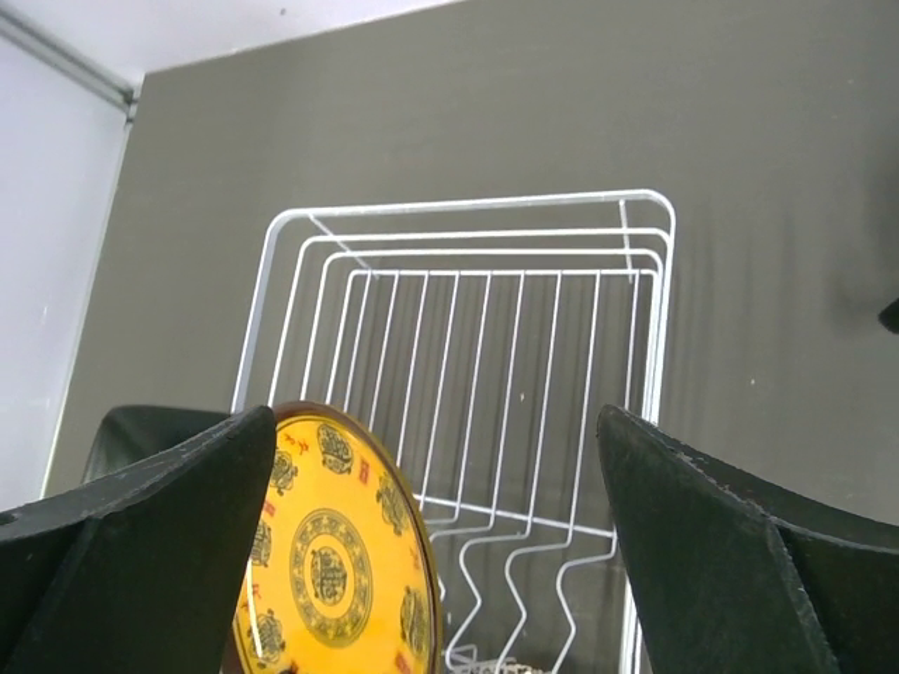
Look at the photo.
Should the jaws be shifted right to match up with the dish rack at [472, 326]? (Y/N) Y
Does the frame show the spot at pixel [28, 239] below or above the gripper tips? above
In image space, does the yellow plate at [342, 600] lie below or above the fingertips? below
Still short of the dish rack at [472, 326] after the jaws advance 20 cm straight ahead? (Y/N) Y
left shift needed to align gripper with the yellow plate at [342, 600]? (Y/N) Y
